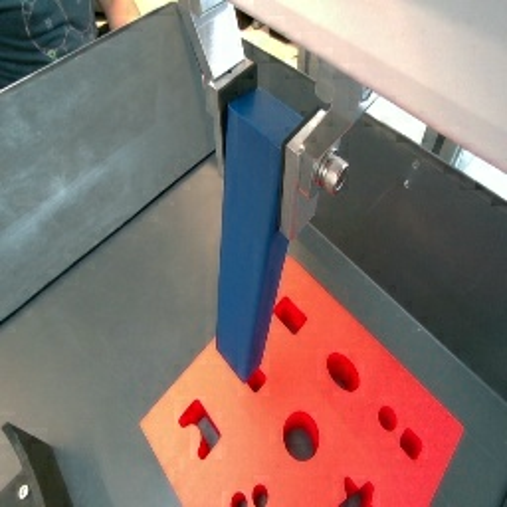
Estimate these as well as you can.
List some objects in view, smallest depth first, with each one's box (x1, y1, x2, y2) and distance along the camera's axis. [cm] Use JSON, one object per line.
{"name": "black metal bracket", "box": [0, 424, 71, 507], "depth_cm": 29.2}
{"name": "red board with holes", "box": [141, 259, 463, 507], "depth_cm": 31.0}

